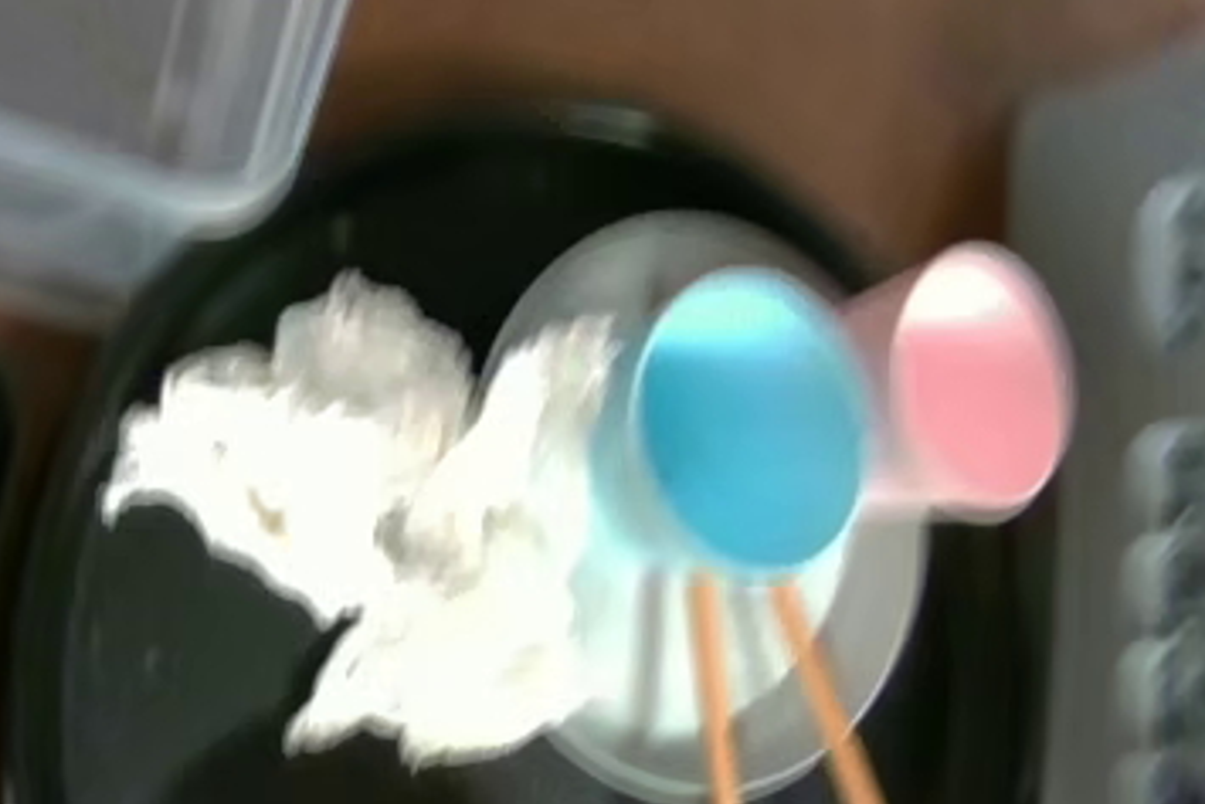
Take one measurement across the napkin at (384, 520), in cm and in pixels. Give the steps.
True size ≈ 12.7 cm
Opposite edges: (102, 498), (586, 536)
Size in pixels = √((586 − 102)² + (536 − 498)²) = 485 px
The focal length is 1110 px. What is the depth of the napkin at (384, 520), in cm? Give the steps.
Distance = focal length × true size ÷ size in pixels = 1110 × 12.7 ÷ 485 = 29.1 cm
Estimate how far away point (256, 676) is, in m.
0.303
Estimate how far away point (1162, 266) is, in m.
0.423
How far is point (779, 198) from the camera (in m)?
0.386
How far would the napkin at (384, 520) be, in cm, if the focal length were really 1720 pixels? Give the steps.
Distance = focal length × true size ÷ size in pixels = 1720 × 12.7 ÷ 485 = 45.0 cm
